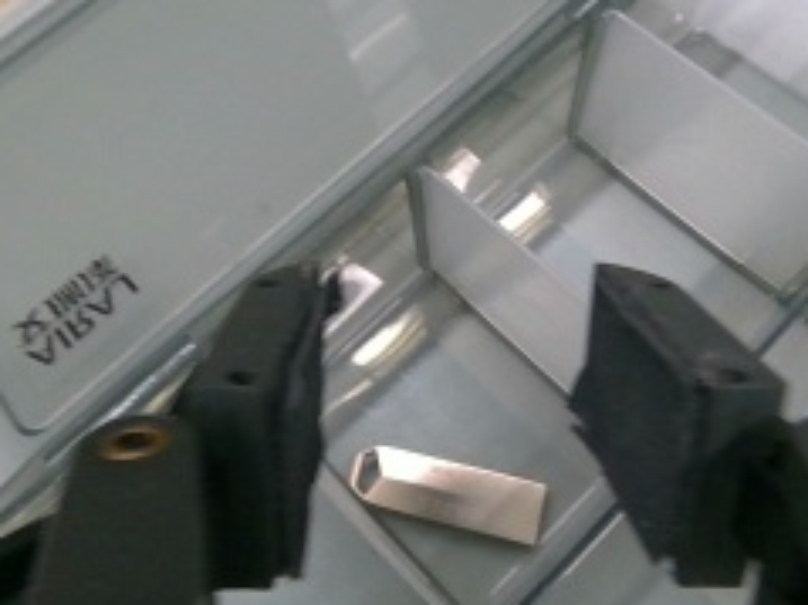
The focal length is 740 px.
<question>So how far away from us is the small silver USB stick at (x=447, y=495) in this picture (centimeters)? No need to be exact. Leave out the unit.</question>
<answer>14</answer>
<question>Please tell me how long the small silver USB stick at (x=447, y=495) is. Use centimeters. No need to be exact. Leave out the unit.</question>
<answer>4</answer>
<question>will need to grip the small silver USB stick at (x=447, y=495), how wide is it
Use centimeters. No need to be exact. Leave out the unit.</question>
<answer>1</answer>
